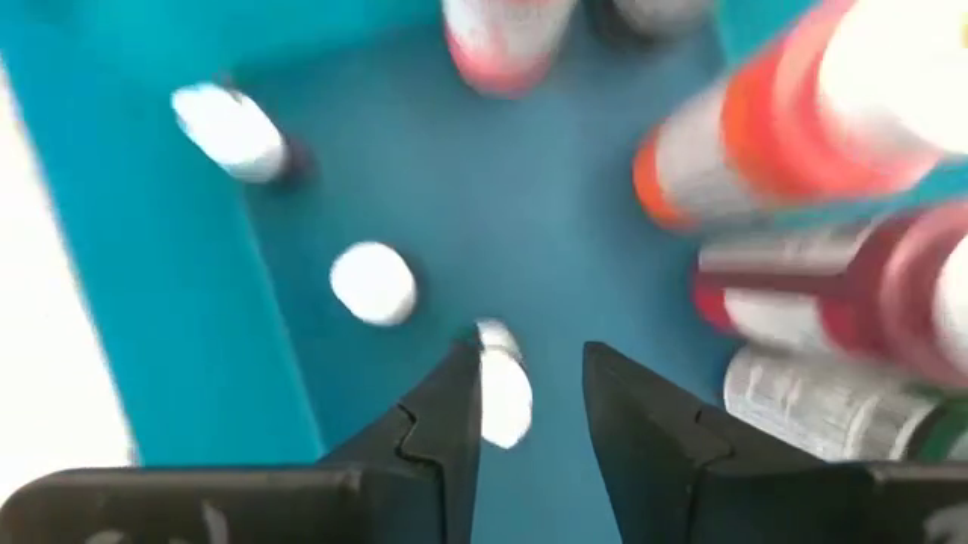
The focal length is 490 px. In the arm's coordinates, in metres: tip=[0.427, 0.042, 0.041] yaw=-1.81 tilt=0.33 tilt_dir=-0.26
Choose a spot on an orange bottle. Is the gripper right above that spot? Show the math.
Orange bottle: at (814, 129)
Going straight down, the gripper lands at: (516, 325)
Error right in the picture ≈ 0.045 m
Error up in the picture ≈ 0.044 m
Picture right, in the arm's axes = (cos(yaw), sin(yaw)) = (cos(-1.81), sin(-1.81)) = (-0.237, -0.972)
Picture up, in the arm's axes = (-sin(yaw), cos(yaw)) = (0.972, -0.237)
Move = error right * picture right + error up * picture up = 0.045 * (-0.237, -0.972) + 0.044 * (0.972, -0.237) = (0.032, -0.054) m
New position = tip + move = (0.427, 0.042) + (0.032, -0.054) = (0.459, -0.012) m
Distance to move = sqrt(0.032^2 + (-0.054)^2) = 0.063 m
Lined up (within 0.02 m)? 0.063 >= 0.02, so no
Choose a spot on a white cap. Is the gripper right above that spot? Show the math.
White cap: at (371, 277)
Going straight down, the gripper lands at: (516, 325)
Error right in the picture ≈ -0.037 m
Error up in the picture ≈ 0.018 m
Picture right, in the arm's axes = (cos(yaw), sin(yaw)) = (cos(-1.81), sin(-1.81)) = (-0.237, -0.972)
Picture up, in the arm's axes = (-sin(yaw), cos(yaw)) = (0.972, -0.237)
Move = error right * picture right + error up * picture up = -0.037 * (-0.237, -0.972) + 0.018 * (0.972, -0.237) = (0.026, 0.032) m
New position = tip + move = (0.427, 0.042) + (0.026, 0.032) = (0.453, 0.074) m
Distance to move = sqrt(0.026^2 + 0.032^2) = 0.041 m
Lined up (within 0.02 m)? 0.041 >= 0.02, so no
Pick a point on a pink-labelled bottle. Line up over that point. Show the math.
Pink-labelled bottle: at (505, 32)
Going straight down, the gripper lands at: (516, 325)
Error right in the picture ≈ -0.006 m
Error up in the picture ≈ 0.078 m
Picture right, in the arm's axes = (cos(yaw), sin(yaw)) = (cos(-1.81), sin(-1.81)) = (-0.237, -0.972)
Picture up, in the arm's axes = (-sin(yaw), cos(yaw)) = (0.972, -0.237)
Move = error right * picture right + error up * picture up = -0.006 * (-0.237, -0.972) + 0.078 * (0.972, -0.237) = (0.077, -0.013) m
New position = tip + move = (0.427, 0.042) + (0.077, -0.013) = (0.504, 0.029) m
Distance to move = sqrt(0.077^2 + (-0.013)^2) = 0.078 m
Lined up before moving (within 0.02 m)? 0.078 >= 0.02, so no
